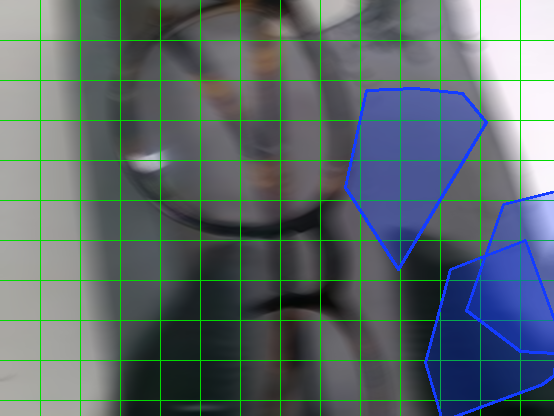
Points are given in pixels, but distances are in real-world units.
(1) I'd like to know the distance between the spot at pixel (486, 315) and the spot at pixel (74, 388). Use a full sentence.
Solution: From the spot at pixel (486, 315) to the spot at pixel (74, 388) it is 3.7 inches.
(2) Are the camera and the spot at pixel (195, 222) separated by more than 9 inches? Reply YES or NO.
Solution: NO
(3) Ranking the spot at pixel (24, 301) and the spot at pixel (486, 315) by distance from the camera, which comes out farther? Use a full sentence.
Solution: Of the spot at pixel (24, 301) and the spot at pixel (486, 315), the camera is farther from the spot at pixel (24, 301).
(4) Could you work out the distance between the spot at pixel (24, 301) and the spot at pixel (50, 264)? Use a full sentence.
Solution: As the crow flies, the spot at pixel (24, 301) to the spot at pixel (50, 264) is 0.4 inches.
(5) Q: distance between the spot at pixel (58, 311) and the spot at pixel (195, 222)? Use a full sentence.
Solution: The spot at pixel (58, 311) and the spot at pixel (195, 222) sit about 1.7 inches from each other.
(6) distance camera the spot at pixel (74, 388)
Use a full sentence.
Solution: The spot at pixel (74, 388) has a depth from the camera of 4.6 inches.
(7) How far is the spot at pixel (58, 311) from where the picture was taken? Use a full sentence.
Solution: Measured from the camera, the spot at pixel (58, 311) is 4.7 inches away.
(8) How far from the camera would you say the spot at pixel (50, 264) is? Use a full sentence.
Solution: Along the camera's viewing axis, the spot at pixel (50, 264) is 4.8 inches out.
